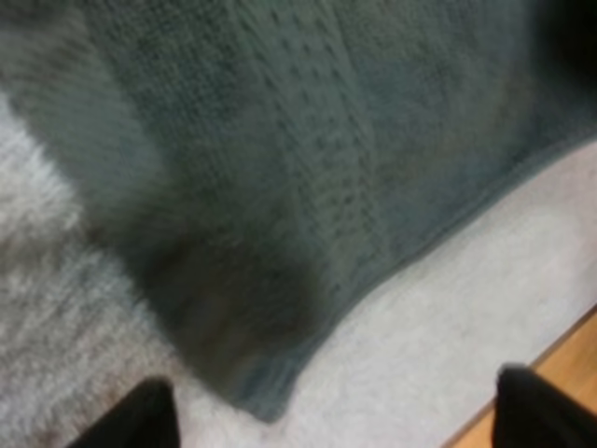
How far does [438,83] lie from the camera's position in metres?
0.165

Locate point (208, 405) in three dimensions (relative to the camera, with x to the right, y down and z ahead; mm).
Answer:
(-25, 41, 137)

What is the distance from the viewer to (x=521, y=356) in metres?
0.267

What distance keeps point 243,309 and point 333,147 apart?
0.149 ft

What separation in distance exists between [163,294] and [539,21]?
0.152 metres

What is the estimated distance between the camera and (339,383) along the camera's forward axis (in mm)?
173

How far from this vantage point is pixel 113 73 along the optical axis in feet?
0.328

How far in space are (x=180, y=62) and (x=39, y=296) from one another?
5.0 cm

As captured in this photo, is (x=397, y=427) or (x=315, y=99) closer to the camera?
(x=315, y=99)

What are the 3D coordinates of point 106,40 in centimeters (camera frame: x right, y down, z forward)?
(-3.5, -3.3, 9.8)

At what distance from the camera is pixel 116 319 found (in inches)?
4.50

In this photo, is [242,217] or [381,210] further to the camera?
[381,210]

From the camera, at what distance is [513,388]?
0.296 feet

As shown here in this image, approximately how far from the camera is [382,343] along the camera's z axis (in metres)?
0.184

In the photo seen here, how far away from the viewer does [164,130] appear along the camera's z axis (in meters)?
0.109

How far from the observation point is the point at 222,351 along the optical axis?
0.135 metres

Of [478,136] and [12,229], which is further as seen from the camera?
[478,136]

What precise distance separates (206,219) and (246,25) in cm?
4.0

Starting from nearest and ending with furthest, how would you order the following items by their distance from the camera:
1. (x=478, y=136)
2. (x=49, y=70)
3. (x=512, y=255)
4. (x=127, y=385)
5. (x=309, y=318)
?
(x=49, y=70) < (x=127, y=385) < (x=309, y=318) < (x=478, y=136) < (x=512, y=255)

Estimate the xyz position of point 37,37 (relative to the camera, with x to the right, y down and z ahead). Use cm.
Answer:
(-4.3, -3.1, 9.1)

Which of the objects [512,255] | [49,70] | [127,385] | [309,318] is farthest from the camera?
[512,255]

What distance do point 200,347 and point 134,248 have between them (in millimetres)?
31

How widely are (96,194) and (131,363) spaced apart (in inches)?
1.47
